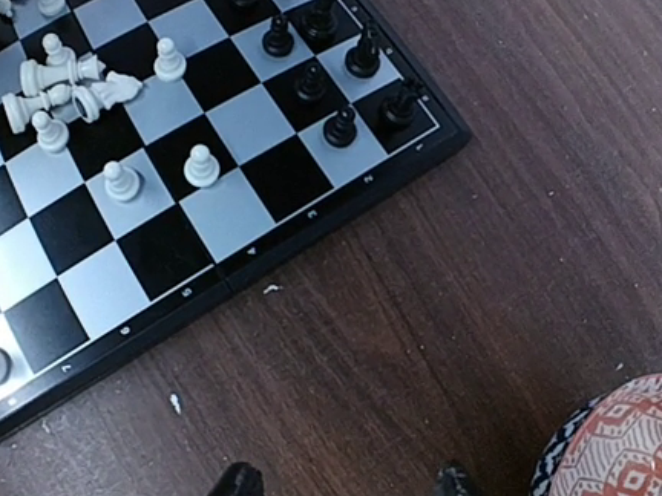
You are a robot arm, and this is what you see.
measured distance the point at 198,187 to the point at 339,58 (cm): 9.7
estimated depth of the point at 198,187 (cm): 22.3
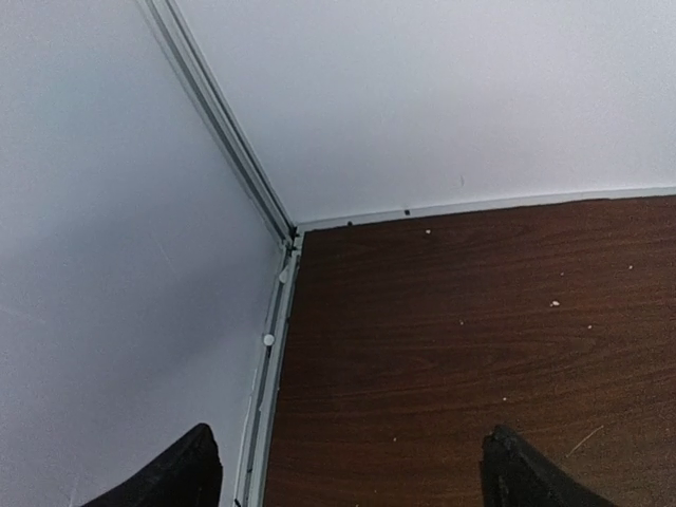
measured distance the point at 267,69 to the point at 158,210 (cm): 22.3
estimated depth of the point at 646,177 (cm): 44.6
